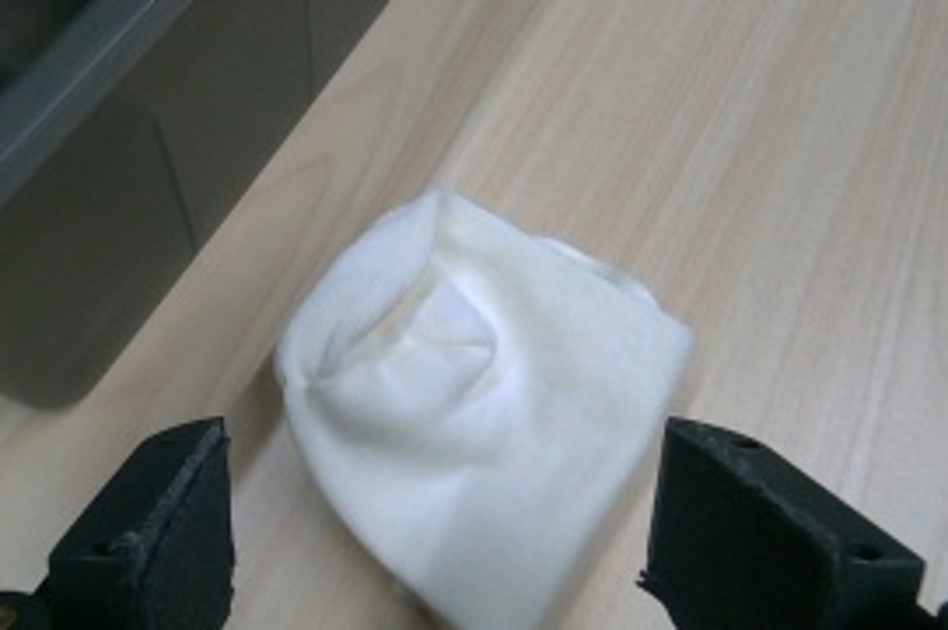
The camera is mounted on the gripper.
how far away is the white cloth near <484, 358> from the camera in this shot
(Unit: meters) 0.16 meters
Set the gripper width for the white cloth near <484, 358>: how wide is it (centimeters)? 8 centimeters
